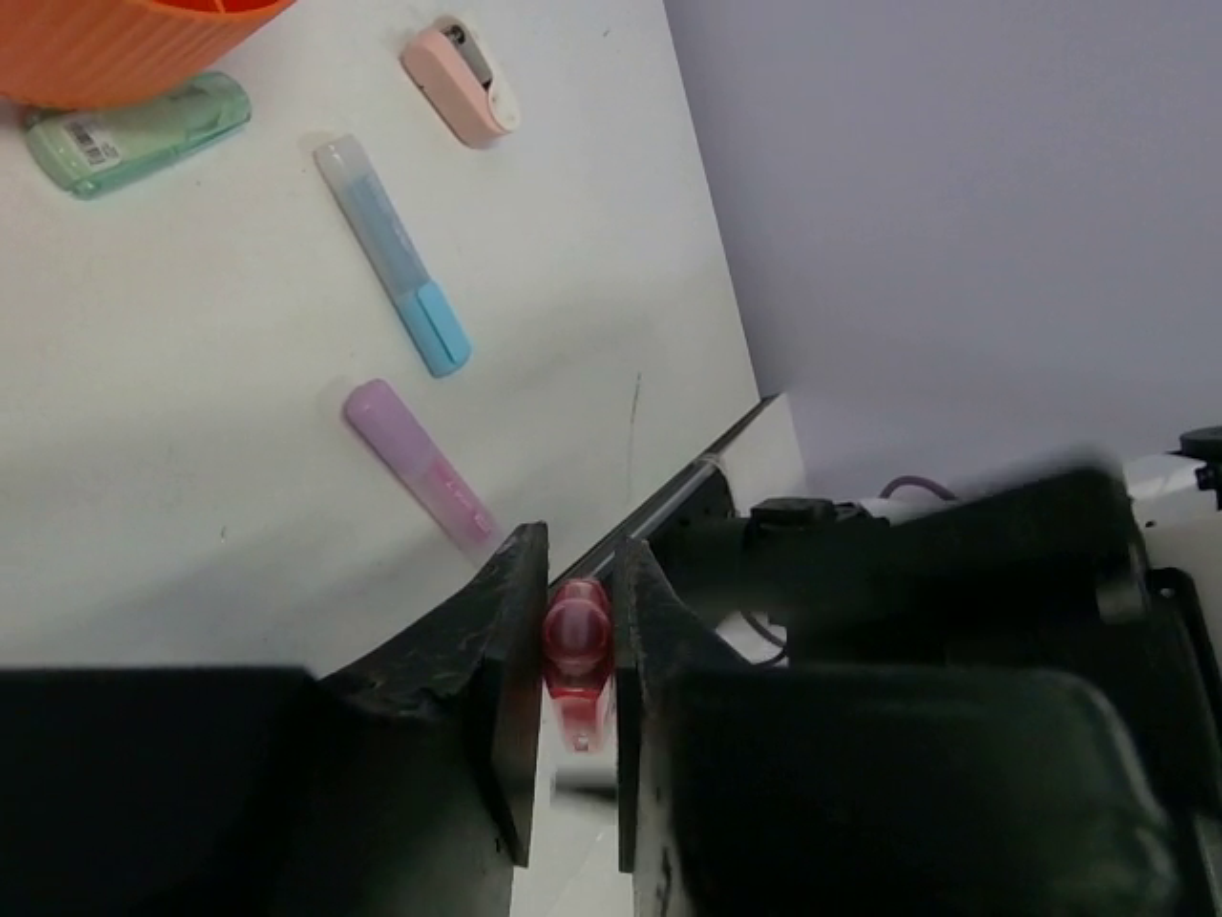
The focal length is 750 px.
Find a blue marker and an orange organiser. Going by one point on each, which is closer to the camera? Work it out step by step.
Blue marker: pixel (422, 306), depth ≈ 35.8 cm
Orange organiser: pixel (69, 52), depth ≈ 19.7 cm
Depths: 19.7 < 35.8
Answer: orange organiser
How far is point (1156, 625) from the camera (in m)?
0.147
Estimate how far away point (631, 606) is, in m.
0.102
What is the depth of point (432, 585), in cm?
36.3
